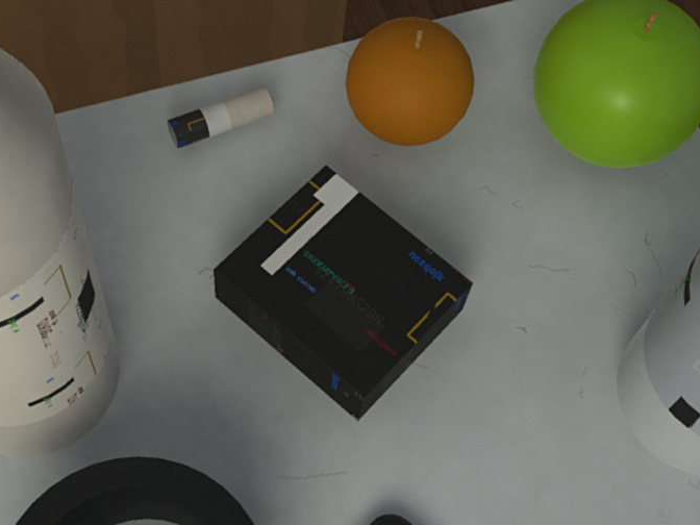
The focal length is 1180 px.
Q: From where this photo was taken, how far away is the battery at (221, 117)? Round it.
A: 55 cm
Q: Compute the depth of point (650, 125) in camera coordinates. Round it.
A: 52 cm
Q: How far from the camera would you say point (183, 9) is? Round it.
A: 110 cm
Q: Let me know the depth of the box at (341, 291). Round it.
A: 50 cm
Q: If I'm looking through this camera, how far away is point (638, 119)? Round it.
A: 52 cm
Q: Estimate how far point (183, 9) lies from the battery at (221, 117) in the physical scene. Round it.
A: 58 cm
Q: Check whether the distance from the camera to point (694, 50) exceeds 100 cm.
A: no
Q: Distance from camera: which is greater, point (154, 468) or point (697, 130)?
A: point (697, 130)
